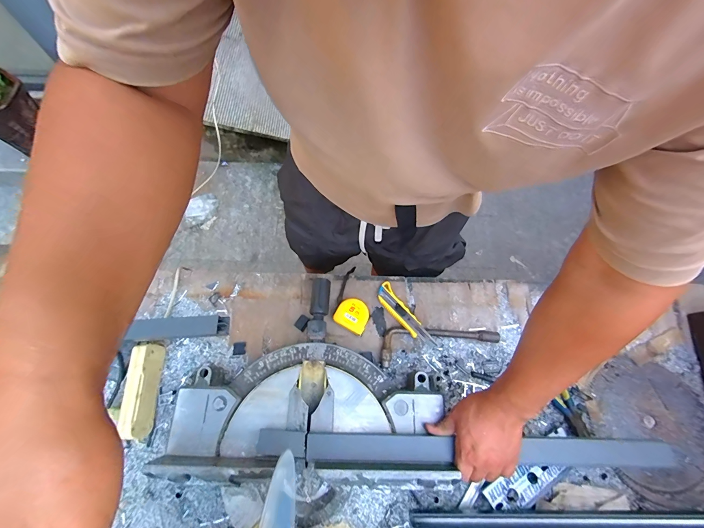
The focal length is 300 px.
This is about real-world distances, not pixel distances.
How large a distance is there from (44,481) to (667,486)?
926 millimetres

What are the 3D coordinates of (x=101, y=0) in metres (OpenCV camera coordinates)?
(-0.151, -0.159, 0.184)

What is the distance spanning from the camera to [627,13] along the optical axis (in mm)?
162

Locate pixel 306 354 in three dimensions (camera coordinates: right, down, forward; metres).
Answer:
(-0.089, 0.176, 0.594)

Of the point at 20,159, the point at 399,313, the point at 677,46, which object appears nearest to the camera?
the point at 677,46

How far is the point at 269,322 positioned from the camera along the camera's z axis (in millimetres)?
662

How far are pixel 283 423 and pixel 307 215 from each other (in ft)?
1.379

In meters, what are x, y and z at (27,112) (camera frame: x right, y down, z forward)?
(-1.280, -0.596, 1.201)

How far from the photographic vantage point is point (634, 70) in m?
0.181

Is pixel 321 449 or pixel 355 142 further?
pixel 321 449

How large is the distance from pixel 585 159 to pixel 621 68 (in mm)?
77

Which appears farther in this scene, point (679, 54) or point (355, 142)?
point (355, 142)

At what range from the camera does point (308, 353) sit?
594mm

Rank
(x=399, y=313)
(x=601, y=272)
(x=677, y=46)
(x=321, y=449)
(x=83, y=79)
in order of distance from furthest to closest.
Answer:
(x=399, y=313), (x=321, y=449), (x=601, y=272), (x=83, y=79), (x=677, y=46)

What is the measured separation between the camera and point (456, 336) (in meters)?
0.669

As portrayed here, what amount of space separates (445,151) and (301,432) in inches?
19.36

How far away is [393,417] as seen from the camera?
539 millimetres

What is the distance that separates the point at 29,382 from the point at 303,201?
0.574 meters

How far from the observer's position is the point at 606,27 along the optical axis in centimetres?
16.9

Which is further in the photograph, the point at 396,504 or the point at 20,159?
the point at 20,159

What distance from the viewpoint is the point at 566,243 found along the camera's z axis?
1.447m

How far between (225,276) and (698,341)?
1.024m

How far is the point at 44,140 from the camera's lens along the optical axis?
207 mm
